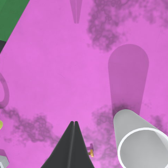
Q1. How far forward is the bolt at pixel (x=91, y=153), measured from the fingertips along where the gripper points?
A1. About 99 mm, forward only.

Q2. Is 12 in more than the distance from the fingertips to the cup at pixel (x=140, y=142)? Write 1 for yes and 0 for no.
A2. 1

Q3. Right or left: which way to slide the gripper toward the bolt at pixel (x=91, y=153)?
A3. Looks like right.

